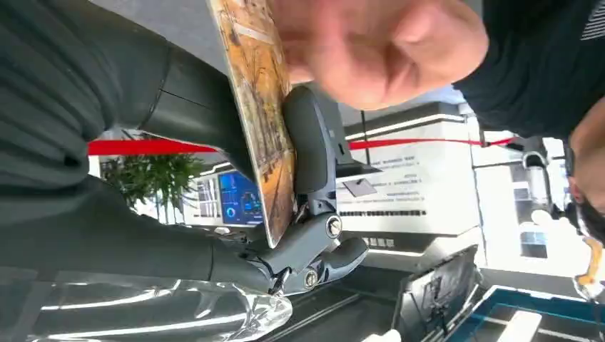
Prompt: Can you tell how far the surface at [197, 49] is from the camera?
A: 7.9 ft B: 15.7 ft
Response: A: 7.9 ft

